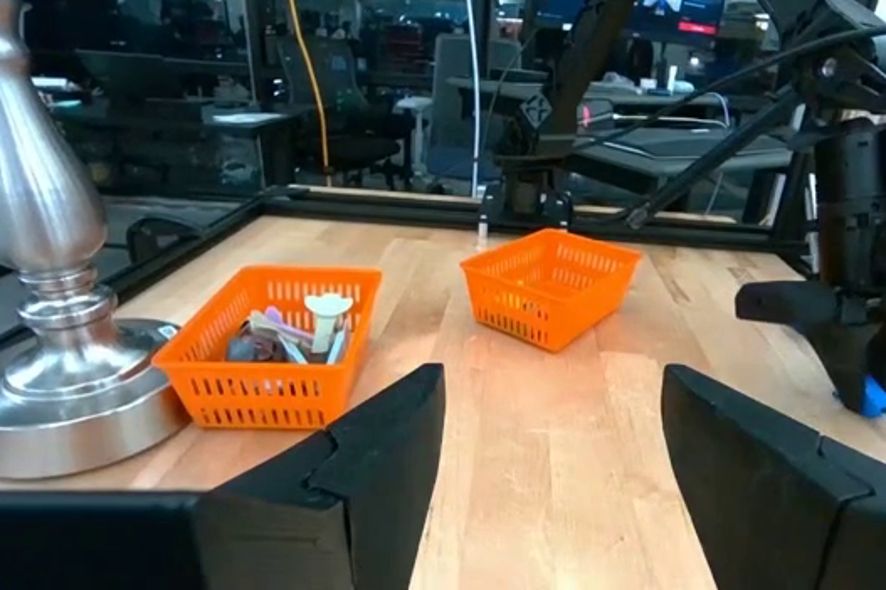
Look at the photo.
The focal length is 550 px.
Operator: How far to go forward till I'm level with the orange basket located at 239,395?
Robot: In the gripper's forward direction, the gap from the tips to the orange basket located at 239,395 measures 0.19 metres.
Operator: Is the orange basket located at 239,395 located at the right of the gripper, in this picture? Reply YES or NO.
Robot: NO
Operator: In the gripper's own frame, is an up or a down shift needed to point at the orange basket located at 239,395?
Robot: To aim directly at the orange basket located at 239,395, the end effector must shift, in its own frame, down.
